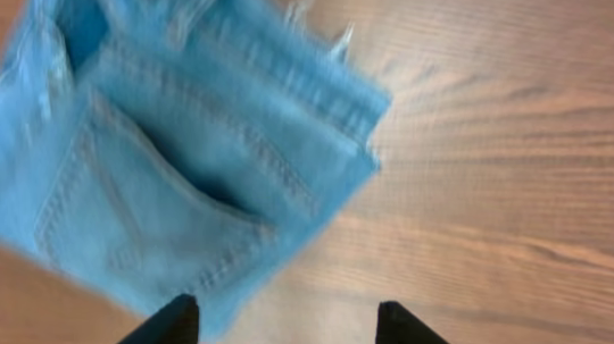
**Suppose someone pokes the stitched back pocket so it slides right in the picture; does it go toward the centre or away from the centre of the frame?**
toward the centre

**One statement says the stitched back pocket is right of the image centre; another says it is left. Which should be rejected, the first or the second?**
the first

